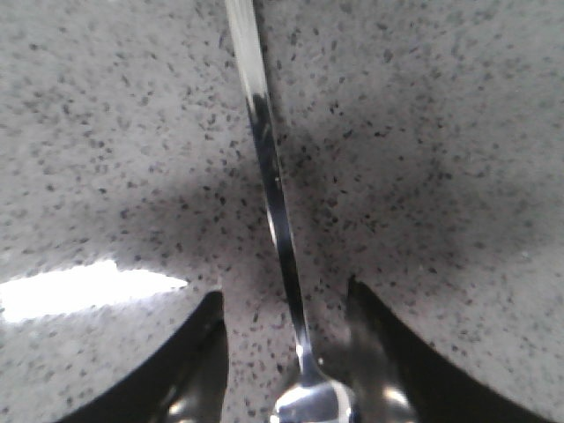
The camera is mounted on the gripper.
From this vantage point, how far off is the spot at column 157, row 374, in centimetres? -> 7.6
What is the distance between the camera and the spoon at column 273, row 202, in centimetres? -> 14.7
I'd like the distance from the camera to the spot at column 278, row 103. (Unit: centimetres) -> 14.3
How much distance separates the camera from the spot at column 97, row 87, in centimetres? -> 13.8
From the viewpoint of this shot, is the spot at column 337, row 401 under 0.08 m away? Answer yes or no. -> no
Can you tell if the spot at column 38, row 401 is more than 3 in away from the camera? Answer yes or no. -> yes
